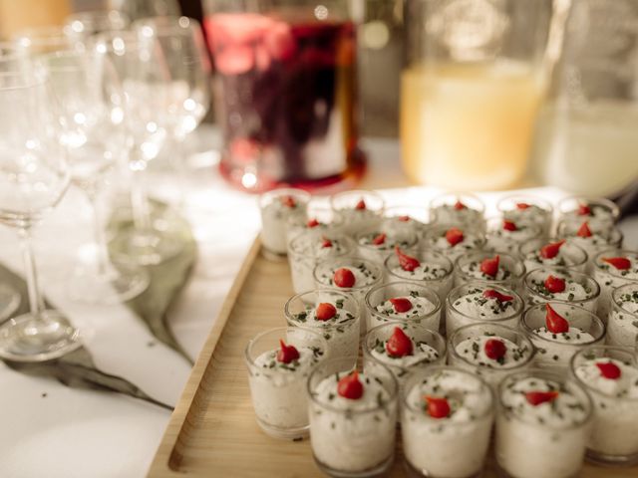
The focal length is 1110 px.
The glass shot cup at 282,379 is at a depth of 64.6 centimeters.
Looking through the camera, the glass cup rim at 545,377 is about 63.5 centimeters away.
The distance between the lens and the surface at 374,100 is 110.3 centimeters.
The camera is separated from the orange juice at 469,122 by 93.5 centimeters.
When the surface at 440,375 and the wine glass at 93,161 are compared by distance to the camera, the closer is the surface at 440,375.
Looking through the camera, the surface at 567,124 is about 93.3 centimeters away.
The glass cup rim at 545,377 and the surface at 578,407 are 2.8 centimeters apart.
